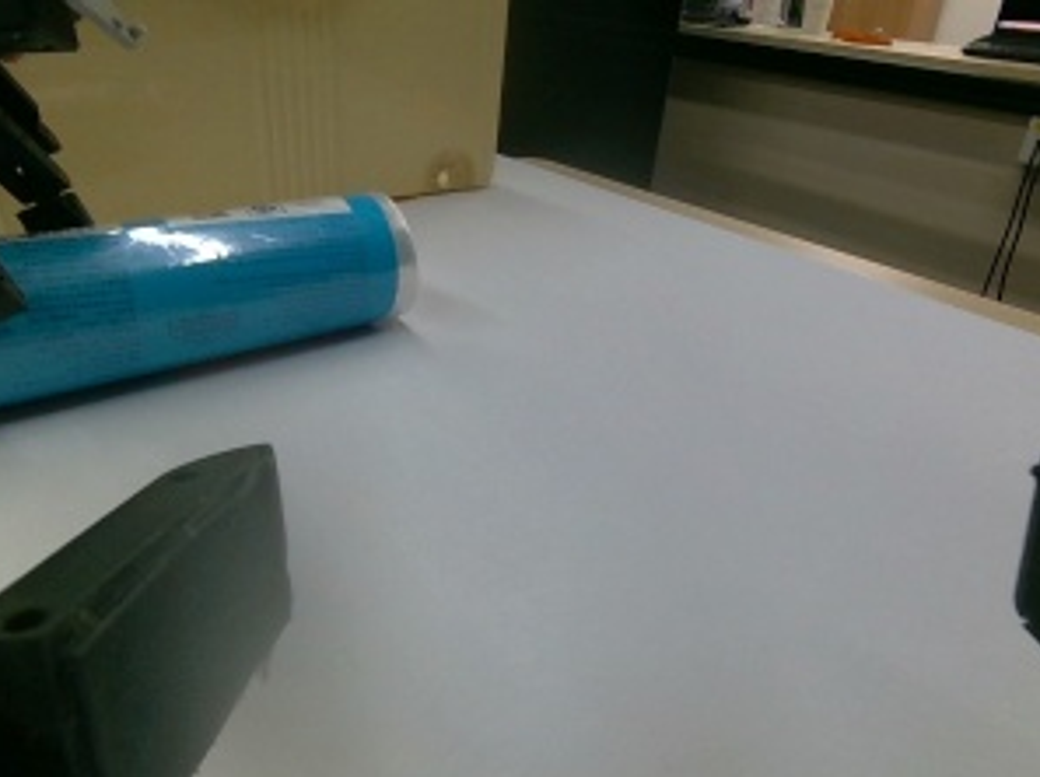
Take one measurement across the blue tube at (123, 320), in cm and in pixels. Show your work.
Actual span ≈ 5.2 cm
Endpoints: (106, 234), (134, 374)
Span in the image = √((134 - 106)² + (374 - 234)²) = 143 px
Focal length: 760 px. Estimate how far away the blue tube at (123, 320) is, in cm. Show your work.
Depth = focal length × actual span / span in the image = 760 × 5.2 / 143 = 27.6 cm
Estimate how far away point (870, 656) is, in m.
0.204
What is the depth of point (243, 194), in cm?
46.6
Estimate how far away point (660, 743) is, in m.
0.176
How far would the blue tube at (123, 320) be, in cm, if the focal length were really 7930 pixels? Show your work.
Depth = focal length × actual span / span in the image = 7930 × 5.2 / 143 = 288.4 cm
